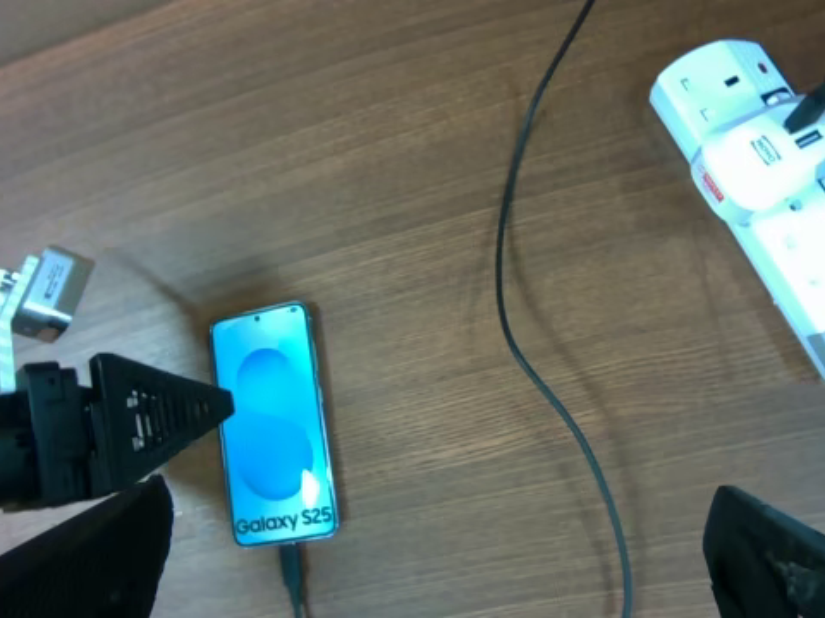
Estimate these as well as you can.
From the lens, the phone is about 345 mm away.
